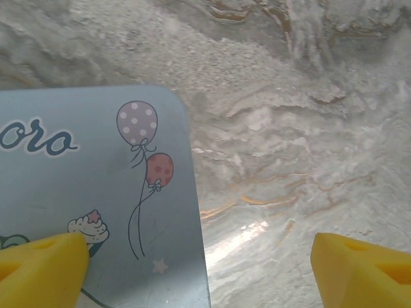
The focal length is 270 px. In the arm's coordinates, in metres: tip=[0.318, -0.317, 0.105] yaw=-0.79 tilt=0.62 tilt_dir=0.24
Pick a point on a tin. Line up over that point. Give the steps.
Tin: pixel (75, 188)
Going straight down, the gripper lands at: (186, 239)
Gap right in the image ≈ -0.040 m
Gap up in the image ≈ 0.020 m
Image right, in the arm's axes = (cos(yaw), sin(yaw)) = (cos(-0.79), sin(-0.79)) = (0.704, -0.710)
Image up, in the arm's axes = (-sin(yaw), cos(yaw)) = (0.710, 0.704)
Move = gap right × image right + gap up × image up = -0.040 × (0.704, -0.710) + 0.020 × (0.710, 0.704) = (-0.014, 0.042) m
Target = tip + move = (0.318, -0.317) + (-0.014, 0.042) = (0.304, -0.275) m
Length of the move = √((-0.014)² + 0.042²) = 0.044 m
Lined up already (within 0.02 m)? 0.044 ≥ 0.02, so no
